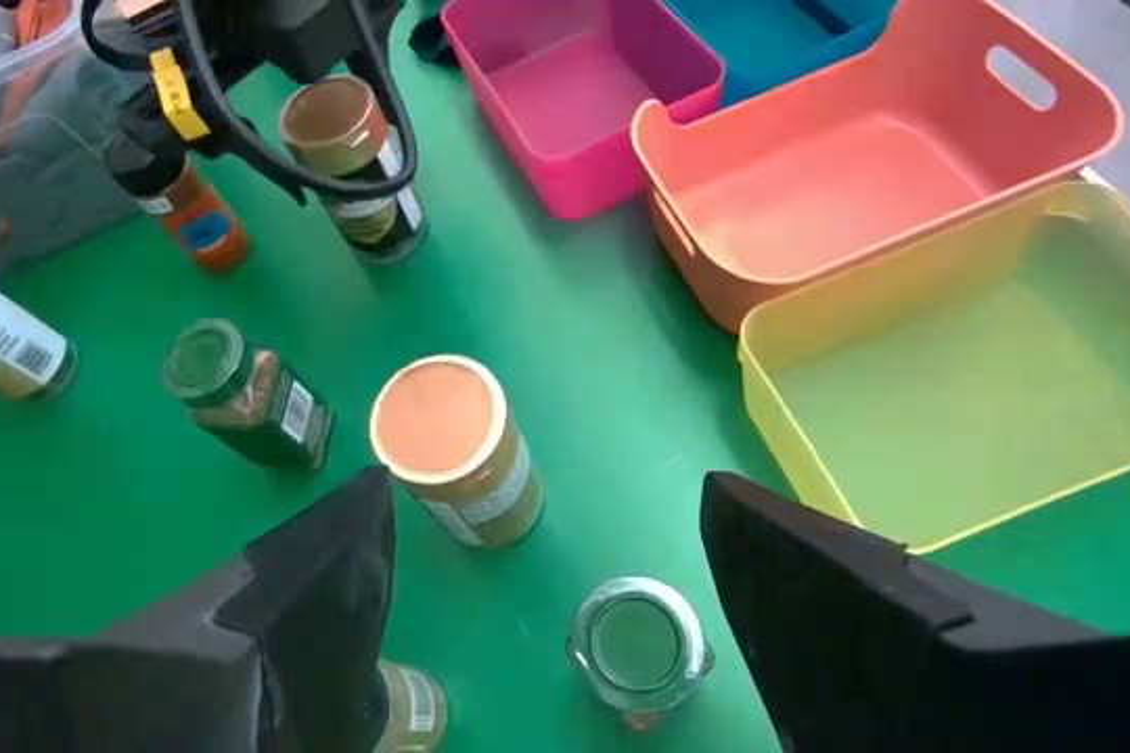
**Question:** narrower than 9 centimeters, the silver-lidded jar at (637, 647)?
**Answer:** yes

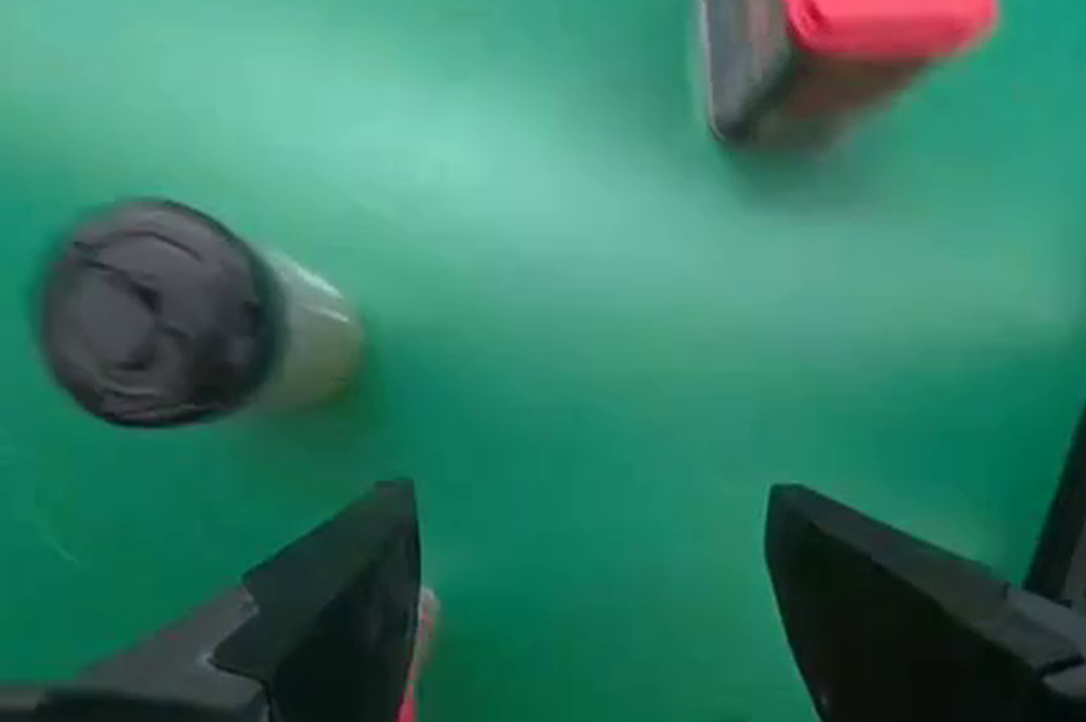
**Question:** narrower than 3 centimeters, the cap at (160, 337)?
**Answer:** no

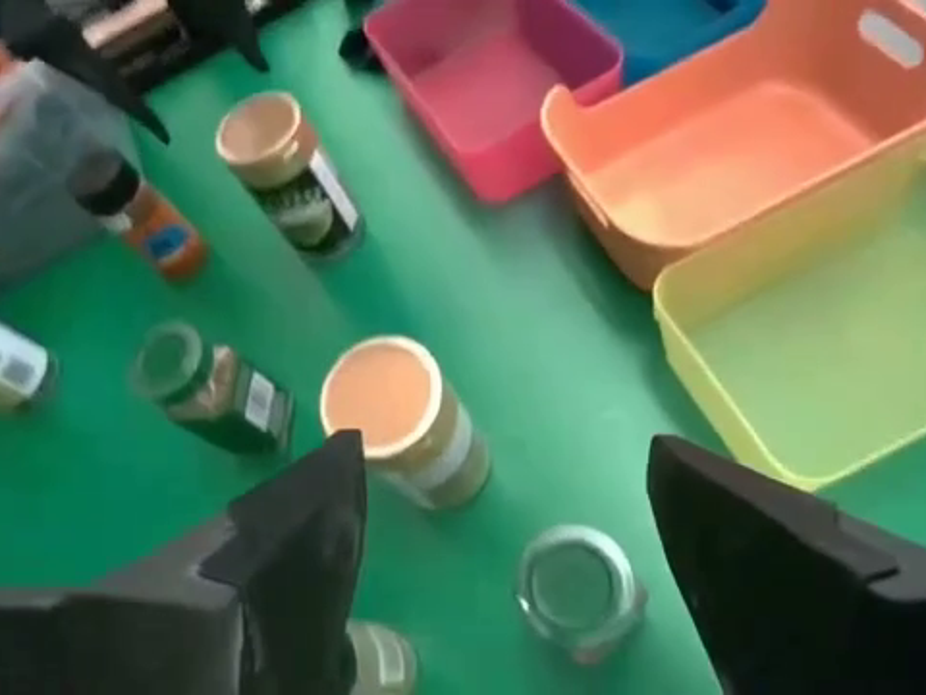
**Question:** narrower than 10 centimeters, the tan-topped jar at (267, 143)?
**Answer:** yes

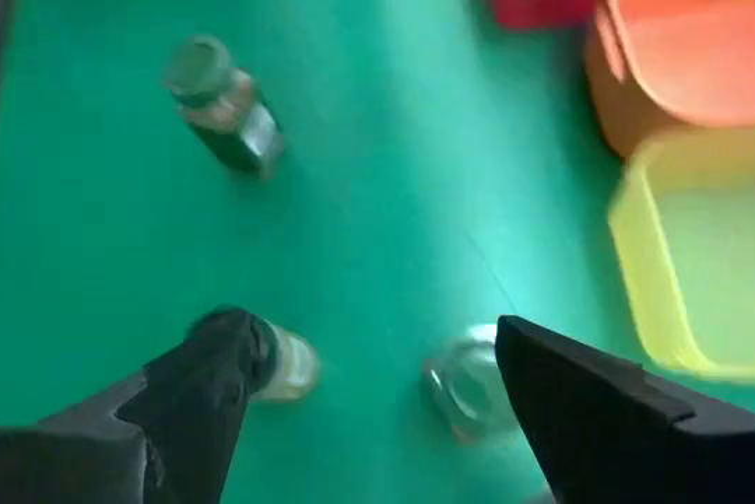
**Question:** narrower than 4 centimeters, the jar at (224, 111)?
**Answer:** no

